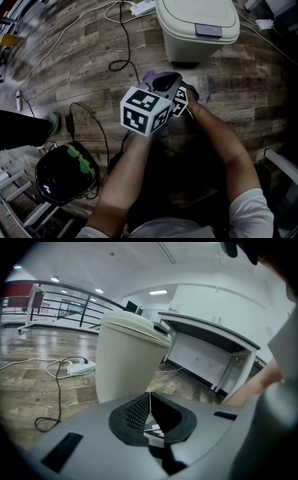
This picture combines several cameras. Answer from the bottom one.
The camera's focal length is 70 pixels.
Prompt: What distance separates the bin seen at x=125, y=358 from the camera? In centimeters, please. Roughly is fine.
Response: 14 centimeters

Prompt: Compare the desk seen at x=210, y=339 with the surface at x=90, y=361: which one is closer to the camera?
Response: the surface at x=90, y=361

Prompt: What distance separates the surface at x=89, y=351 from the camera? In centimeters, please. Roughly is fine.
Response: 69 centimeters

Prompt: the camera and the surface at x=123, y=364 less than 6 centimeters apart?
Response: no

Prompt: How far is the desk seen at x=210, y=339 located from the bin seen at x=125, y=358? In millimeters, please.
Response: 1109 millimeters

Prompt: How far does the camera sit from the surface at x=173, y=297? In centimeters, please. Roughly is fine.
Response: 137 centimeters

